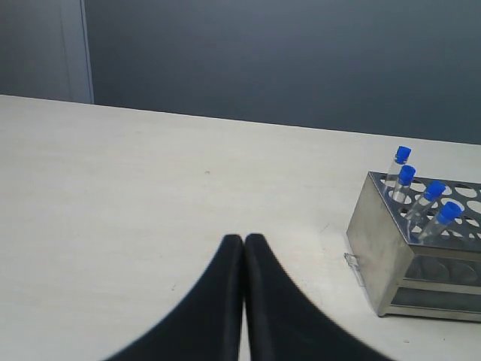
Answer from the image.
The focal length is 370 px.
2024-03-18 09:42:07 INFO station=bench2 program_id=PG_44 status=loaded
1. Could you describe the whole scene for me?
A mostly bare, pale tabletop stretches in front of a dark grey-blue background. On the right sits a metal rack with a few clear, blue-capped tubes in it, and a dark pointed shape, probably part of the gripper, pokes up from the bottom edge.
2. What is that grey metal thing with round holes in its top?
It looks like a metal rack for holding tubes.
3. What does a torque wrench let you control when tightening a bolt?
How much torque is applied
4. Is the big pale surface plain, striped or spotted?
Plain
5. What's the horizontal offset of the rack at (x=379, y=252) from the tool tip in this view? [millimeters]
Right 135 mm.
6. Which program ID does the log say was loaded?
PG_44
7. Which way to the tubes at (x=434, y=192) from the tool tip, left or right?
Right.
